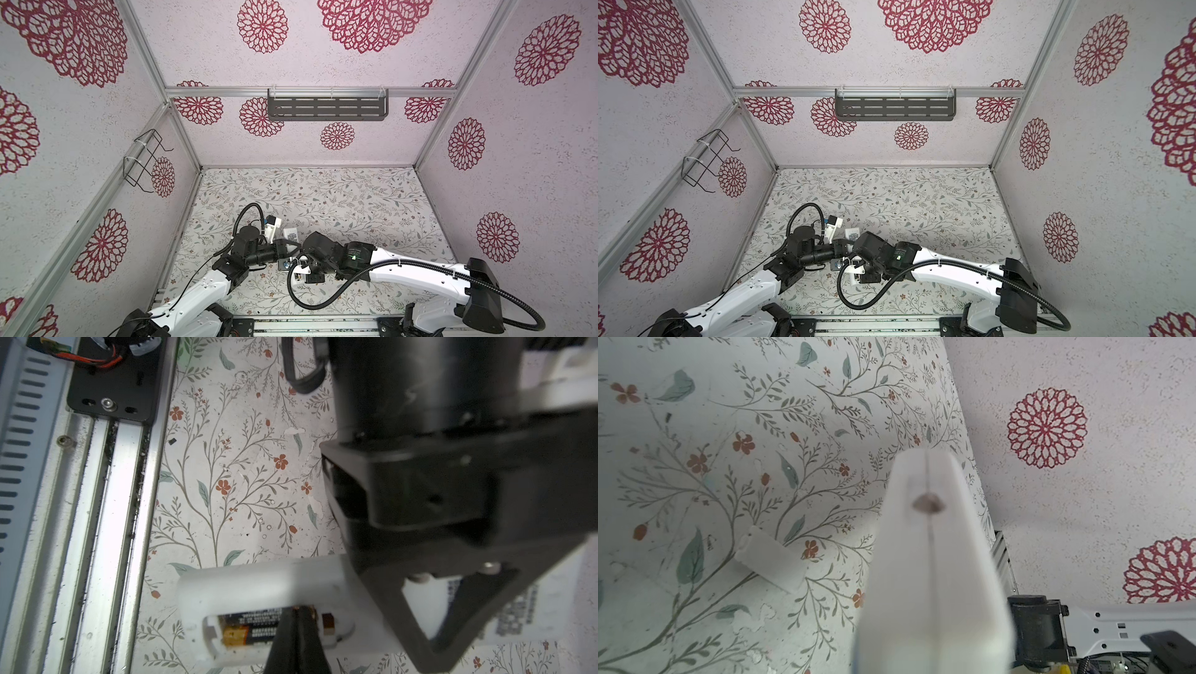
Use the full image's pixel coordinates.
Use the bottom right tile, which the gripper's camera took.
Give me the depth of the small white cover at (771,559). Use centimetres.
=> 22.7 centimetres
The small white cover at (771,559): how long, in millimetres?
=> 56 millimetres
